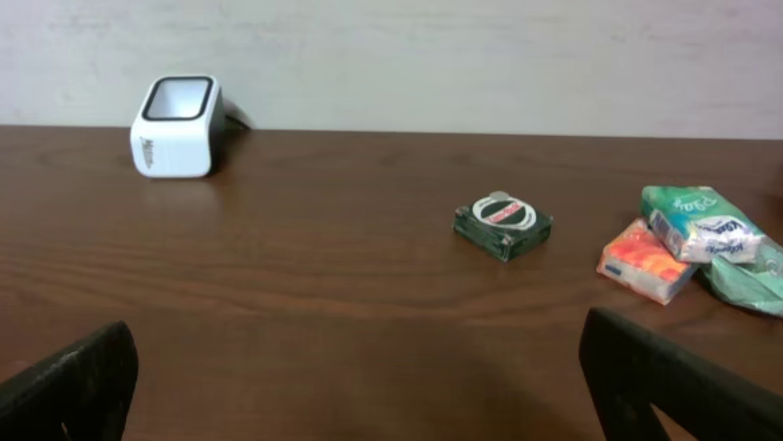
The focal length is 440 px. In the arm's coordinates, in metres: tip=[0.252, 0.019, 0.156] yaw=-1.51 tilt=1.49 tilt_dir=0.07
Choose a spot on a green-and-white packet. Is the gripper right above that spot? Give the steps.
Green-and-white packet: at (695, 223)
Going straight down, the gripper lands: below the image
Error right in the image ≈ 0.258 m
Error up in the image ≈ 0.213 m
Image right, in the arm's axes = (cos(yaw), sin(yaw)) = (cos(-1.51), sin(-1.51)) = (0.061, -0.998)
Image up, in the arm's axes = (-sin(yaw), cos(yaw)) = (0.998, 0.061)
Move = error right · image right + error up · image up = 0.258 · (0.061, -0.998) + 0.213 · (0.998, 0.061) = (0.228, -0.244) m
Target = tip + move = (0.252, 0.019) + (0.228, -0.244) = (0.480, -0.225) m
Distance to move = √(0.228² + (-0.244)²) = 0.334 m
Lined up (within 0.02 m)? 0.334 ≥ 0.02, so no
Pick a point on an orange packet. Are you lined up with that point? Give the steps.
Orange packet: at (645, 260)
Going straight down, the gripper lands: below the image
Error right in the image ≈ 0.225 m
Error up in the image ≈ 0.205 m
Image right, in the arm's axes = (cos(yaw), sin(yaw)) = (cos(-1.51), sin(-1.51)) = (0.061, -0.998)
Image up, in the arm's axes = (-sin(yaw), cos(yaw)) = (0.998, 0.061)
Move = error right · image right + error up · image up = 0.225 · (0.061, -0.998) + 0.205 · (0.998, 0.061) = (0.218, -0.212) m
Target = tip + move = (0.252, 0.019) + (0.218, -0.212) = (0.470, -0.193) m
Distance to move = √(0.218² + (-0.212)²) = 0.304 m
Lined up (within 0.02 m)? 0.304 ≥ 0.02, so no
